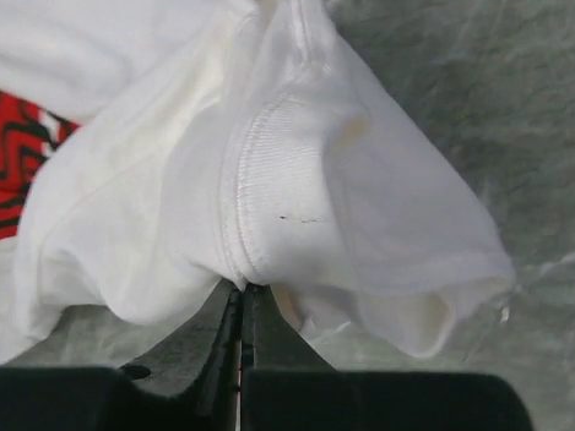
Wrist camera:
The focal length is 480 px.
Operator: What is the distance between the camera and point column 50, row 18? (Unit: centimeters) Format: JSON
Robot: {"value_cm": 33.6}
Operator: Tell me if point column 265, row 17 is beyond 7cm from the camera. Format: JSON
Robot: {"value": true}
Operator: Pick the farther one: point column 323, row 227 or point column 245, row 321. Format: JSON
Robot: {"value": "point column 323, row 227"}
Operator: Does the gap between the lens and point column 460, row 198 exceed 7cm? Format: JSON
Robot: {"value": true}
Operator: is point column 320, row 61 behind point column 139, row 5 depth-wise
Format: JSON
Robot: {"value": false}
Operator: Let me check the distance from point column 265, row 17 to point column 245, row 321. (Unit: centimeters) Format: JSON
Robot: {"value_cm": 11.4}
